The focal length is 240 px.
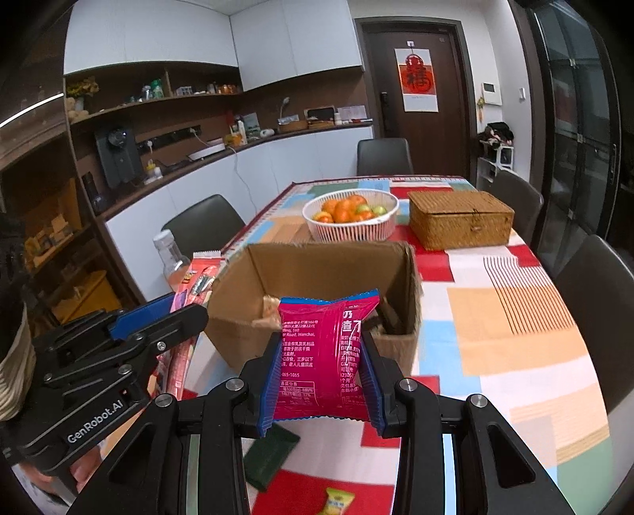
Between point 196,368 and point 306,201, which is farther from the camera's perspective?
point 306,201

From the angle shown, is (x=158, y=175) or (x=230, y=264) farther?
(x=158, y=175)

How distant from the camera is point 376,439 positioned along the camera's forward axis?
23.3 cm

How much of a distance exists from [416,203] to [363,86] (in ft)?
6.005

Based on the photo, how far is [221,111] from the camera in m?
1.792

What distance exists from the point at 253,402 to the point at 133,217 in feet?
3.624

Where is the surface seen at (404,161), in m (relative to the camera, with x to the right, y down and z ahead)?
(0.575, -0.759, 1.477)

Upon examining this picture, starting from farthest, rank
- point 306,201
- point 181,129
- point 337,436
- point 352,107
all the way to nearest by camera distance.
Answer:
point 352,107, point 181,129, point 306,201, point 337,436

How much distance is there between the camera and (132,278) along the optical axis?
824 millimetres

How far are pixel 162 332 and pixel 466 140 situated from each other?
2.554 m

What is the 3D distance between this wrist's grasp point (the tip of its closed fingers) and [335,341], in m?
0.027

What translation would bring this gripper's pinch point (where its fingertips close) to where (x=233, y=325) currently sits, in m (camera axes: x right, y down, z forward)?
(-0.085, 0.014, 0.093)

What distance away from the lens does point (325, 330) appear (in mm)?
107

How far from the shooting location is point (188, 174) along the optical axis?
1096 millimetres

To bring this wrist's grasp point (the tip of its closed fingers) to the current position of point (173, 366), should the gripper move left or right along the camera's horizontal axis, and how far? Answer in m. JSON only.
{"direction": "left", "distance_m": 0.094}

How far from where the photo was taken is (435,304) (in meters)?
0.390

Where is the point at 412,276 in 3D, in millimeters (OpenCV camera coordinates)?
(96, 4, 243)

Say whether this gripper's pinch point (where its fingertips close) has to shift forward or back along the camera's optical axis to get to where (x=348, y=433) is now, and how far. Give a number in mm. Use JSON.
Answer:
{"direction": "forward", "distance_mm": 117}

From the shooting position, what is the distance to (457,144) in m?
1.871

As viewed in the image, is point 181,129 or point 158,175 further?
point 181,129

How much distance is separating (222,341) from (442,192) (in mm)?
616

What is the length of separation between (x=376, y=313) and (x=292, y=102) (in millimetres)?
2237

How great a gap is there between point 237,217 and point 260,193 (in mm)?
876

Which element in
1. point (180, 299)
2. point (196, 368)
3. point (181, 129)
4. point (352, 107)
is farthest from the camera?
point (352, 107)

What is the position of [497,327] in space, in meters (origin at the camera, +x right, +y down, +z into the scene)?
(0.289, 0.089, 0.316)

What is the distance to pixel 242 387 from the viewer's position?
72mm

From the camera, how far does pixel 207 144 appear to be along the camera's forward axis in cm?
151.3
